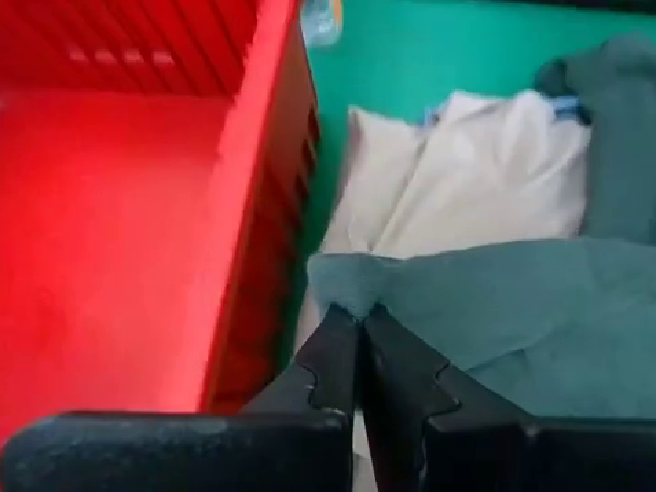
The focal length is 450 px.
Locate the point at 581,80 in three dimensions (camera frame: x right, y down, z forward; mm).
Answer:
(177, -116, 320)

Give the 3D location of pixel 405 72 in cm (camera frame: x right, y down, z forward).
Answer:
(7.6, -17.4, 44.9)

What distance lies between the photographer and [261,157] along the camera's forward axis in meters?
0.208

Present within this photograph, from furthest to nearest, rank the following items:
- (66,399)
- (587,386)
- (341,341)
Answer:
1. (66,399)
2. (587,386)
3. (341,341)

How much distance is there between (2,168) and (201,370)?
1.467 feet

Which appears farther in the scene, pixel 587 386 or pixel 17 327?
pixel 17 327

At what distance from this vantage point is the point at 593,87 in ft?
1.024

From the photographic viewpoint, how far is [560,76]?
0.340 meters

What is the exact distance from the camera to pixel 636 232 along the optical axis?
265 millimetres

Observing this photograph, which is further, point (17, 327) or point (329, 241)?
point (17, 327)

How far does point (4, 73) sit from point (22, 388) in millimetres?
350

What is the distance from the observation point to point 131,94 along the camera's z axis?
1.544ft

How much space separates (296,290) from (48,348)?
0.237 metres

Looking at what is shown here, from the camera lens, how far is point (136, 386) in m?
0.369

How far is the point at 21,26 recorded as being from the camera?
40.8 cm

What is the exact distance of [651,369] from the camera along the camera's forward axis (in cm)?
25.1

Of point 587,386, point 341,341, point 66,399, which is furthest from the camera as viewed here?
point 66,399

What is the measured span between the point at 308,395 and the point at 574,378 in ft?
0.776

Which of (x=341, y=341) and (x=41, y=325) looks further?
(x=41, y=325)

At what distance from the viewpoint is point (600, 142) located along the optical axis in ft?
0.944

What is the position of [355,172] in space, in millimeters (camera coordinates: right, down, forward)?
(18, -49, 298)

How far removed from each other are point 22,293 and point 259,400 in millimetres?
460

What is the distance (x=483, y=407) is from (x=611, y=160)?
10.96 inches
